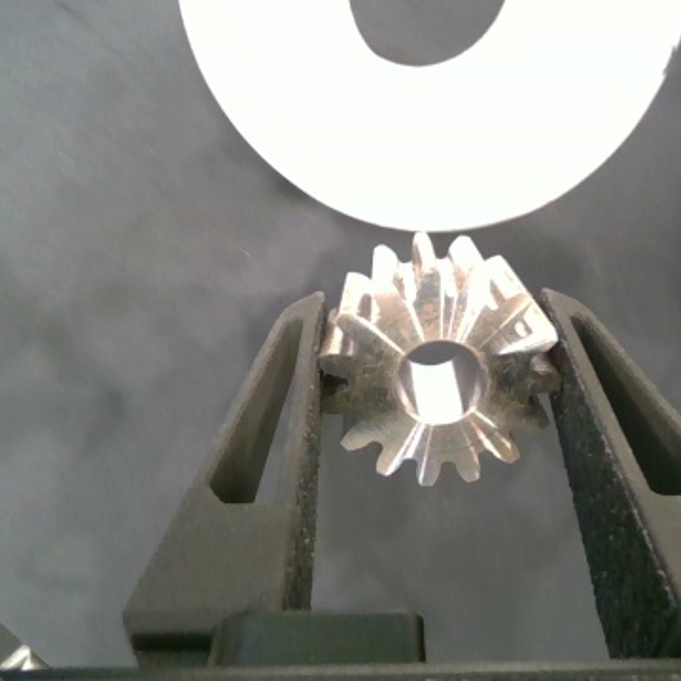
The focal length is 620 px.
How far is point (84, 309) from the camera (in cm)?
20.7
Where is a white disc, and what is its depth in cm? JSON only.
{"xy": [436, 148], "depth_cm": 18.0}
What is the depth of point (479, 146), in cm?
17.9
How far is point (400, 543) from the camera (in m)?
0.235
